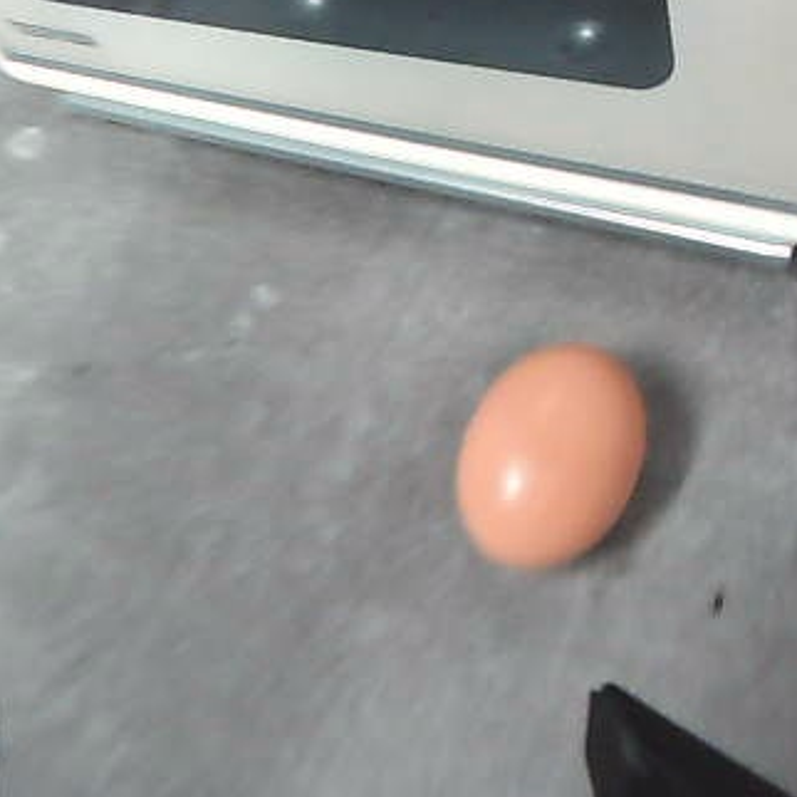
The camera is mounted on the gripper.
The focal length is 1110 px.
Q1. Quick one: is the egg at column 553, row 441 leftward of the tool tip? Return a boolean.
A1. false

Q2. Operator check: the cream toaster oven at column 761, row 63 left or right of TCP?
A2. right

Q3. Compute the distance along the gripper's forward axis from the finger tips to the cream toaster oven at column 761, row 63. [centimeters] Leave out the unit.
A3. 14.2

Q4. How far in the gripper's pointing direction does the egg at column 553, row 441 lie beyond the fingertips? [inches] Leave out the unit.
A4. 5.7

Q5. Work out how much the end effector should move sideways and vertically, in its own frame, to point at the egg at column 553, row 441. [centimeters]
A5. right: 6.2; down: 2.1

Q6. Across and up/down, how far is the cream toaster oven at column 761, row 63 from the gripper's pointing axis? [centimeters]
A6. right: 9.7; up: 6.4

